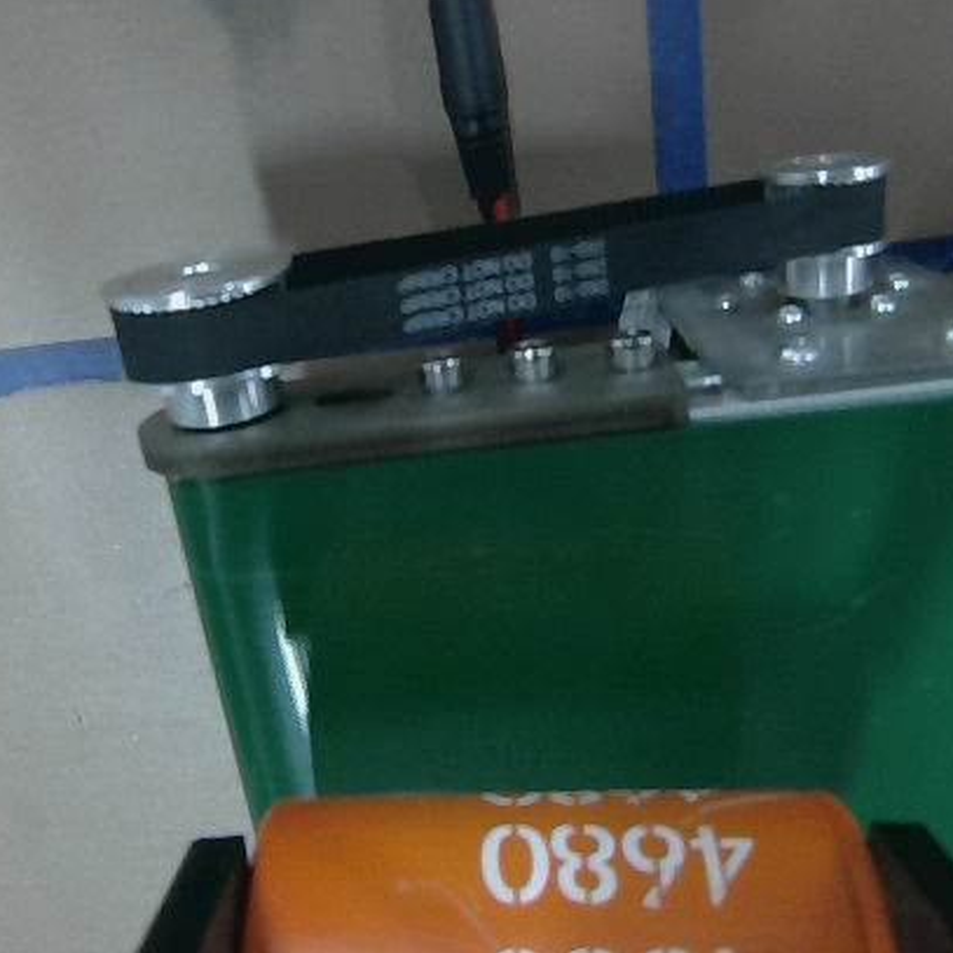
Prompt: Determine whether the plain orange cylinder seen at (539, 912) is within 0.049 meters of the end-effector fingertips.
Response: Yes.

